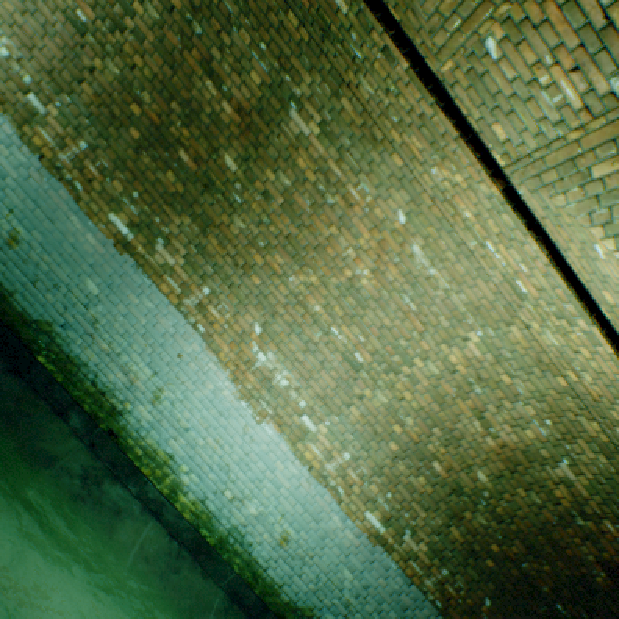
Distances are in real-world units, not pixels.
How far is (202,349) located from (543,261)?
3765mm

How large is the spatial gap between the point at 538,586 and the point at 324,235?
18.4 feet

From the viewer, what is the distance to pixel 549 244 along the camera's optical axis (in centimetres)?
428

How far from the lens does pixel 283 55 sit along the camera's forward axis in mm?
5195

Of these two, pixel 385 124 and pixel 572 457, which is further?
pixel 572 457

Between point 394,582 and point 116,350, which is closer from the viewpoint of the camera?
point 116,350

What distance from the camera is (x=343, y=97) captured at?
5.07 meters

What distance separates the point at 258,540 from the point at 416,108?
5146 mm

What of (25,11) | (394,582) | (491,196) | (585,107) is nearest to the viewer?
(585,107)

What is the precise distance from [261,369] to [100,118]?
11.6 ft

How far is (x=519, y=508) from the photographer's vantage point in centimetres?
656

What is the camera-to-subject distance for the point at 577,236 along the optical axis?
12.8 ft

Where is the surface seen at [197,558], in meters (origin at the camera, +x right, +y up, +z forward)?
(-1.41, -3.15, 5.85)

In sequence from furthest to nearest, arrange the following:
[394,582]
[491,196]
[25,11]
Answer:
[394,582], [25,11], [491,196]

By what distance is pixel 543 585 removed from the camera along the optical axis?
6835 millimetres

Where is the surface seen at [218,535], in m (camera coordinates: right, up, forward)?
(-1.18, -2.92, 6.04)

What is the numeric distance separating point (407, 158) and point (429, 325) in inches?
78.1

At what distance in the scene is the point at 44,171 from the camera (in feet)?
19.0

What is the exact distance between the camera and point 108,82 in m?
5.88

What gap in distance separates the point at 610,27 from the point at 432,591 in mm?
6506

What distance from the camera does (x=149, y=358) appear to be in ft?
19.6

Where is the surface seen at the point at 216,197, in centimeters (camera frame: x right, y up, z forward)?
(-113, 129, 607)

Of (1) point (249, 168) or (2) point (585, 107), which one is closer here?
(2) point (585, 107)
